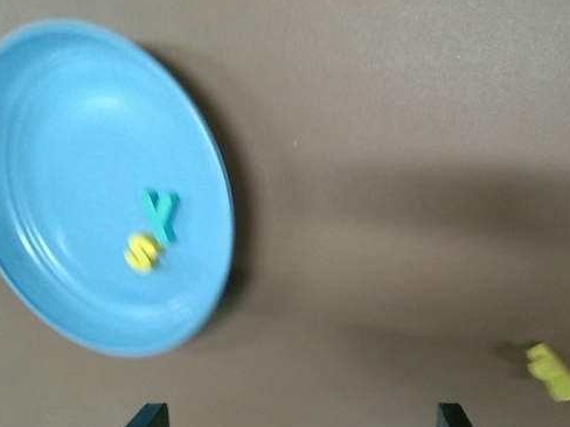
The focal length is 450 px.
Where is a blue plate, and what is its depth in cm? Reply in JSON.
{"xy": [96, 184], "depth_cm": 28.5}
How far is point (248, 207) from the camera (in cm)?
26.3
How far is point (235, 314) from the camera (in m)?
0.29
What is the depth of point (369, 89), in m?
0.23
